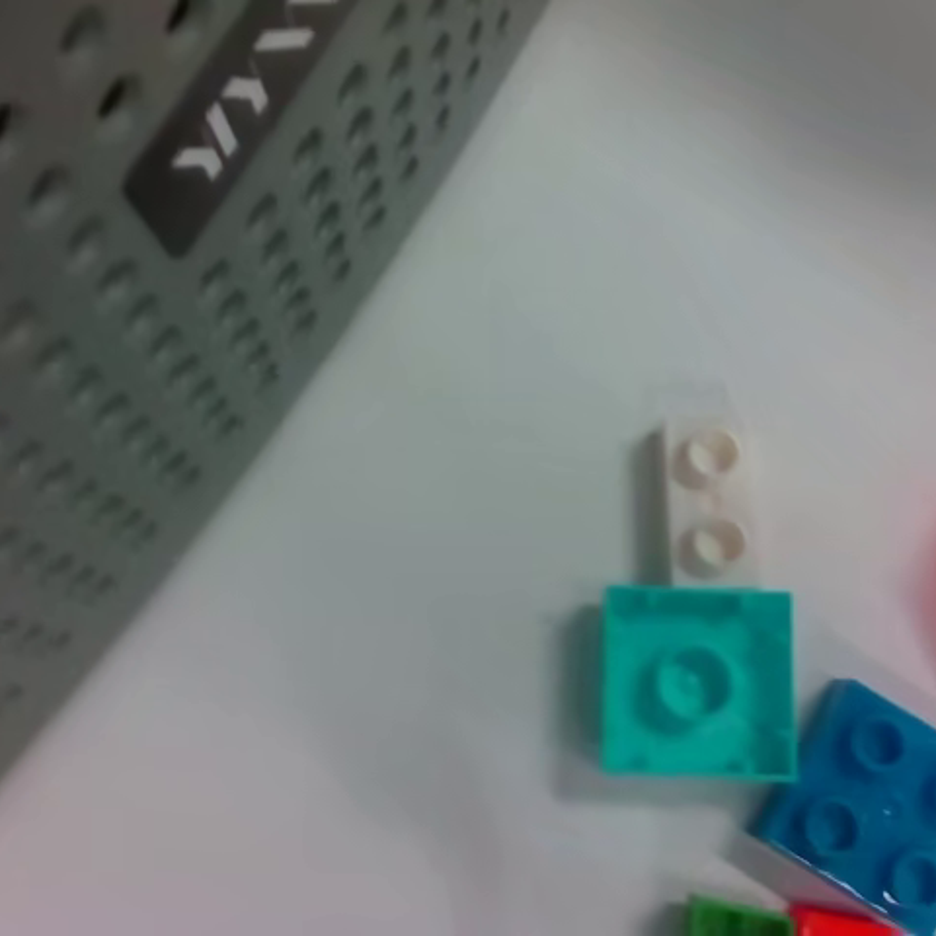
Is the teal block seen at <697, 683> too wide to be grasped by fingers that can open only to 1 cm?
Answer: Yes.
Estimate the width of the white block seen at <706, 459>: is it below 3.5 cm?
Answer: Yes.
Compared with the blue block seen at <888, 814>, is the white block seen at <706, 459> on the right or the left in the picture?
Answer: Left.
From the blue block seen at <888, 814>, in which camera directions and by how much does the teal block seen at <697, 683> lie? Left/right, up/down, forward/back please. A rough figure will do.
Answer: 3 cm left, 2 cm up and 1 cm forward.
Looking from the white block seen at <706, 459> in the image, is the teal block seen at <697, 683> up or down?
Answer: Down.
